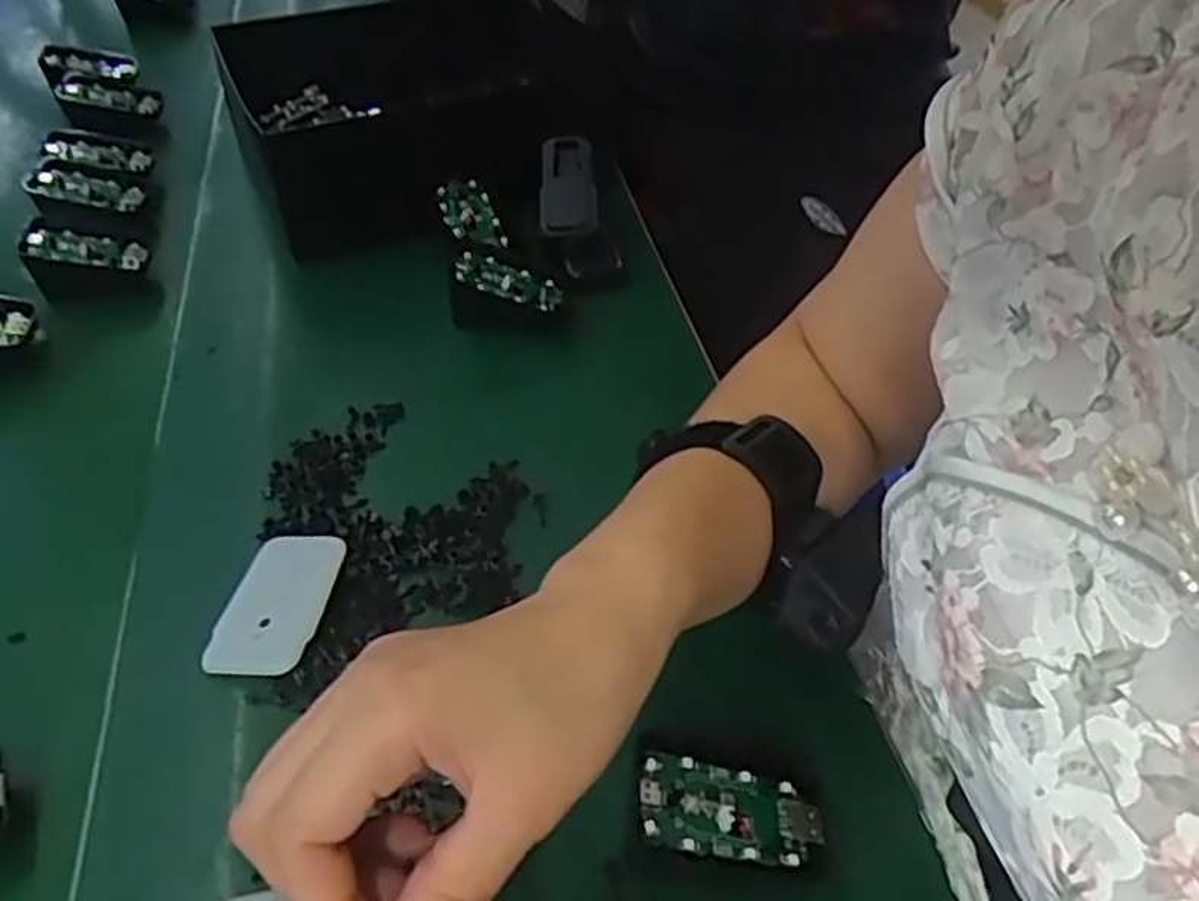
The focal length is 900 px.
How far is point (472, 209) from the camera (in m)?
0.587
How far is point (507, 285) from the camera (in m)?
0.534
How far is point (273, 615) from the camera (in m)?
0.382
